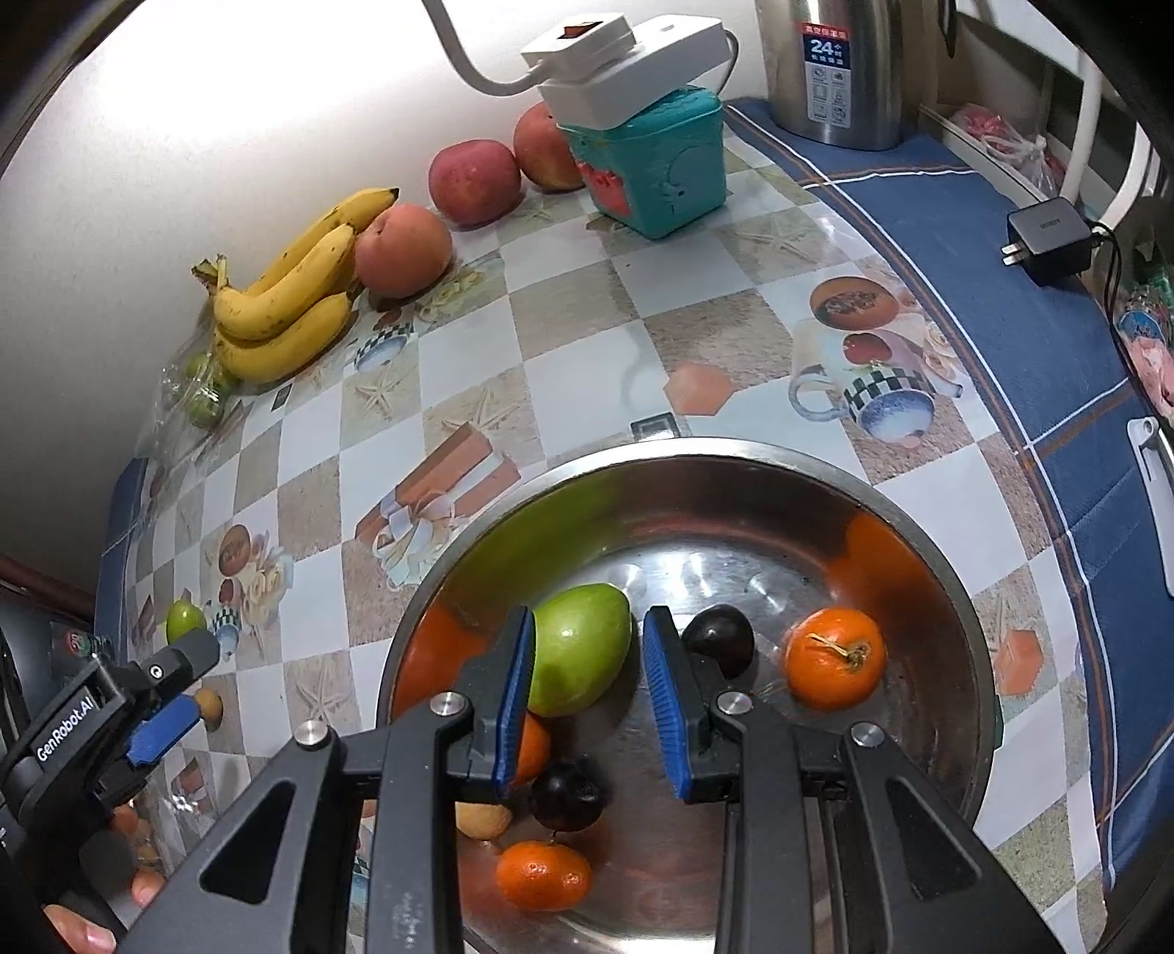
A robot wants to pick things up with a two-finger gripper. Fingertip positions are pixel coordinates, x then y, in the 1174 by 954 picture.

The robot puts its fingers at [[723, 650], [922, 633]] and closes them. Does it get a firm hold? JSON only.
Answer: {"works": false, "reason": "blocked"}

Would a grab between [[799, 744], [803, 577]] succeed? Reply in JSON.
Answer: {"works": true}

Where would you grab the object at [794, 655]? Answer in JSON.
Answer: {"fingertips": [[817, 737], [834, 583]]}

